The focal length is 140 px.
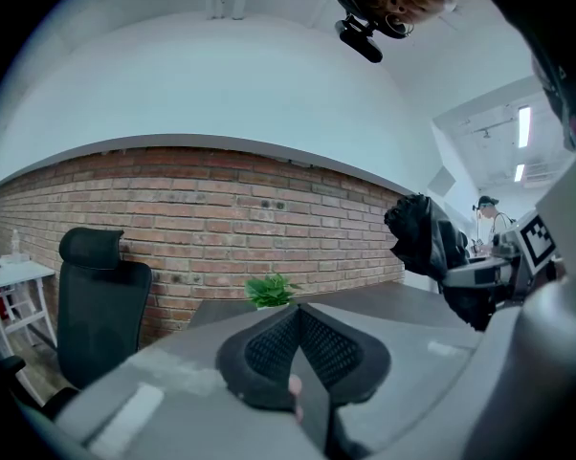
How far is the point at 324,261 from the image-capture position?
28.47 inches

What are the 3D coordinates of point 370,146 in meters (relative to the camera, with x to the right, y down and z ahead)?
(0.463, -0.469, 0.671)

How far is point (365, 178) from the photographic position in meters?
0.741

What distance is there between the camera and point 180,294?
514 millimetres

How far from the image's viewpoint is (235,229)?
1.976 feet

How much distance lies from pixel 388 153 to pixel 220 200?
997 mm

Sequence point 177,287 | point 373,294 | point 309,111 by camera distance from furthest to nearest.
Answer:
point 373,294 → point 309,111 → point 177,287

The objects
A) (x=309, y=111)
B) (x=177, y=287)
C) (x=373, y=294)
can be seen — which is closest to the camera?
(x=177, y=287)

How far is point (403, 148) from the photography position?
78.0cm

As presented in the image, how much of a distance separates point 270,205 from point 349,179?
506mm

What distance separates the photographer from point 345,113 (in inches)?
24.66

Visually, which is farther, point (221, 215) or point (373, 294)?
point (373, 294)

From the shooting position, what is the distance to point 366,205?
2.698 feet

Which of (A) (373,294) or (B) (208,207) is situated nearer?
(B) (208,207)

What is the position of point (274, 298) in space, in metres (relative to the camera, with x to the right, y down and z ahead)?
(-0.040, 0.197, 0.388)

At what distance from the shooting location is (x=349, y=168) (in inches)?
25.90

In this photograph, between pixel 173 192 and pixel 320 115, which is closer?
pixel 173 192

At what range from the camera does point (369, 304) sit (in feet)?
1.810

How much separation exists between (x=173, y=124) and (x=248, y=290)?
0.678 metres

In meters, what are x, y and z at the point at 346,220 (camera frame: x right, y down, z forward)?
(0.331, -0.053, 0.772)

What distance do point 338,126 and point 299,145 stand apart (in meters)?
0.274

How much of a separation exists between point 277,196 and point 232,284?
1.468 ft

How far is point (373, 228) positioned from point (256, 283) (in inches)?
30.68
